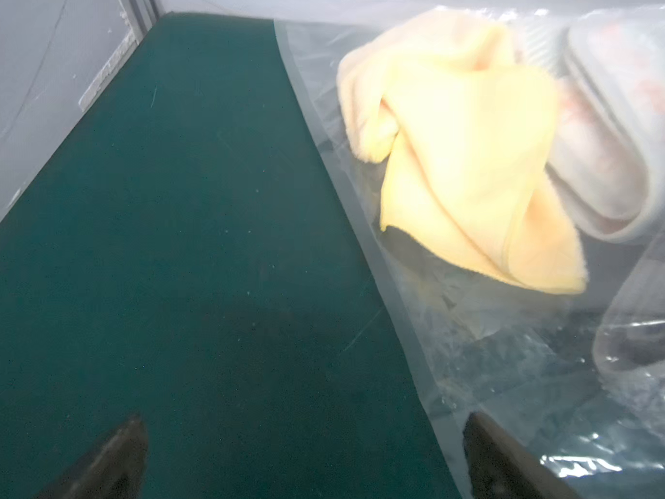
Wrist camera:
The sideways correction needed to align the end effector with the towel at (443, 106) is 8.5 centimetres to the right.
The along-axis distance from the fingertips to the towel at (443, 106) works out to 15.9 centimetres.
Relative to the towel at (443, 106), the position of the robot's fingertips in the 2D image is lower.
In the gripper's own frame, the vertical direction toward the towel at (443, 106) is up.
